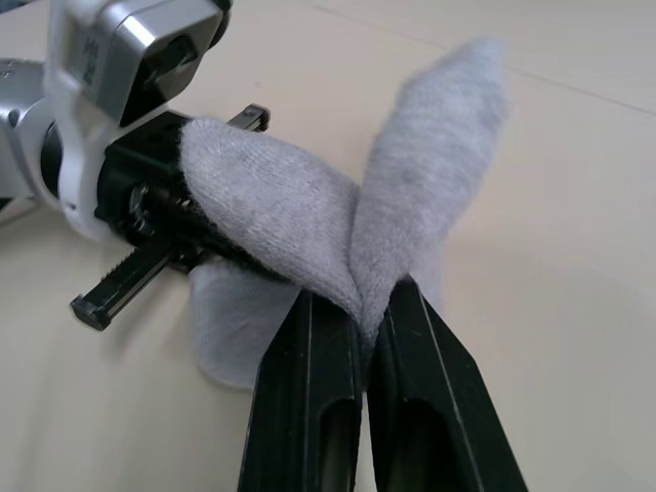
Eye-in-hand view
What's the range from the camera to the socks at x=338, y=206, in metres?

0.079 metres

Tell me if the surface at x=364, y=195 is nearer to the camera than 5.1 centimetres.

No

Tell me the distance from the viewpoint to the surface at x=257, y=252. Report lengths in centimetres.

7.3 centimetres

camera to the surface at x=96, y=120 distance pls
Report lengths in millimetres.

146 millimetres

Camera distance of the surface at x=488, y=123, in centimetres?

7.8 centimetres

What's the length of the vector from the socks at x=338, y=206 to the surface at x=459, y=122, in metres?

0.028 metres

